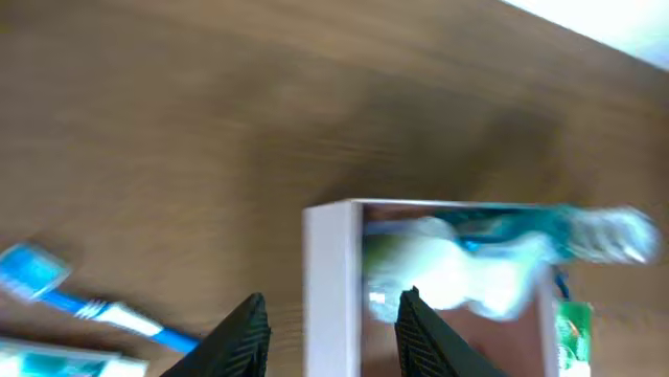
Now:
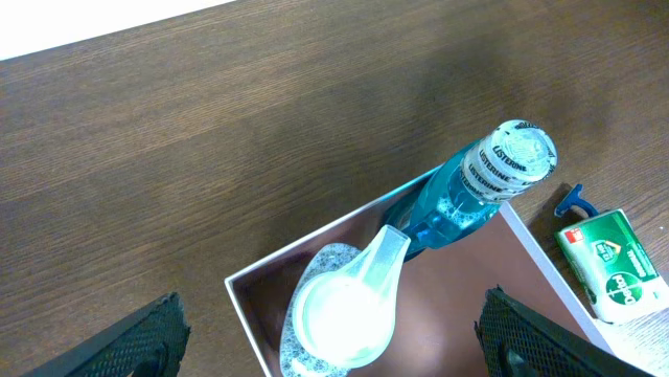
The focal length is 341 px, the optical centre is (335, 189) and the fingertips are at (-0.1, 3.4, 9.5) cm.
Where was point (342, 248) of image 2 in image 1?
[445, 226]
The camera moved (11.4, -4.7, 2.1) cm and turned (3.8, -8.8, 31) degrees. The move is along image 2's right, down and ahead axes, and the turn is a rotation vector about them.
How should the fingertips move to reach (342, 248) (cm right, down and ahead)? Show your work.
Same point in image 1: (445, 226)
Lens distortion: small
With the camera's turn undone = (445, 226) rotated by (-3.8, 8.8, -31) degrees = (514, 170)
Parallax in x = 514 − 342 = 172 px
Pixels from centre = 514 − 335 = 179 px
Depth = (focal length × move right − pixels from centre × move ahead) / parallax = (341 × 11.4 − 179 × 2.1) / 172 = (3887.4 − 375.9) / 172 = 3511.5 / 172 = 20.4 cm
Right of the camera = (x − centre x) × depth / focal length = (342 − 335) × 20.4 / 341 = 0.4 cm
Down from the camera = (y − centre y) × depth / focal length = (248 − 189) × 20.4 / 341 = 3.5 cm
From the fingertips = (right, down, depth) − fingertips = (0.4, 3.5, 20.4) − (-0.1, 3.4, 9.5) = (0.5, 0.1, 10.9) cm
Would the fingertips close on that exact spot? no
